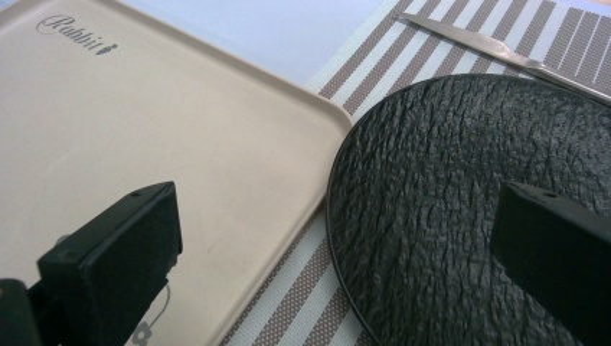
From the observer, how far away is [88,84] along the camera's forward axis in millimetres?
269

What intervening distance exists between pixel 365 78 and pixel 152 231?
22.0cm

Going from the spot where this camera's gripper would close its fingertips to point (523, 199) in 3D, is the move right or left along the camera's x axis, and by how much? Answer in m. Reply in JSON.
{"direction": "right", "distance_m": 0.047}

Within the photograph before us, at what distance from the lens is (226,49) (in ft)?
0.92

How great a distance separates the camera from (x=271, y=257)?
0.19 m

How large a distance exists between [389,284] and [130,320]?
0.13 metres

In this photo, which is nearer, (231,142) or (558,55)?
(231,142)

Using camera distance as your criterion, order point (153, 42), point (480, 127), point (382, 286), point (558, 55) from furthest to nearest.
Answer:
point (153, 42), point (558, 55), point (480, 127), point (382, 286)

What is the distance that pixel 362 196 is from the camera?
7.40 inches

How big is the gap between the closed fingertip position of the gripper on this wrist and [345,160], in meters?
0.09

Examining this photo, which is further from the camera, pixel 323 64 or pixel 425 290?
pixel 323 64

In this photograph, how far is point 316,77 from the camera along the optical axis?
0.26 meters

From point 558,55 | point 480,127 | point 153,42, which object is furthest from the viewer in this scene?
point 153,42

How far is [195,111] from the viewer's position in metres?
0.25

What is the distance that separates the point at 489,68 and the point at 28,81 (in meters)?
0.39

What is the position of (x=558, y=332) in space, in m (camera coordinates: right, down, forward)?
(0.126, 0.080, 0.155)

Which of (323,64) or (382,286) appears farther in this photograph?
(323,64)

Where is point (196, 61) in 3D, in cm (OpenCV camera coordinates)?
(-9.5, -9.7, 27.3)

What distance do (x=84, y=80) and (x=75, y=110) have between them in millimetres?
34

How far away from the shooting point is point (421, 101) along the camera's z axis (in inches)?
8.48

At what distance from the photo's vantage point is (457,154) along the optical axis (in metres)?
0.20

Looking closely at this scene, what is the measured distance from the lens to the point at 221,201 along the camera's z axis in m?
0.21

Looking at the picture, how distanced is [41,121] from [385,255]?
284 millimetres

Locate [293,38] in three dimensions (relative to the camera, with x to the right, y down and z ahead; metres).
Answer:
(-0.011, -0.122, 0.284)

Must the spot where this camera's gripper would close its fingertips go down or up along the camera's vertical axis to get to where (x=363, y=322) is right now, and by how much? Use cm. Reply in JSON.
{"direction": "down", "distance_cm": 6.6}

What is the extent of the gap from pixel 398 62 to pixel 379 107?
7.4cm

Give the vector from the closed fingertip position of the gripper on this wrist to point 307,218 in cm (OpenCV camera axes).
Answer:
(-0.7, 2.1, 7.8)
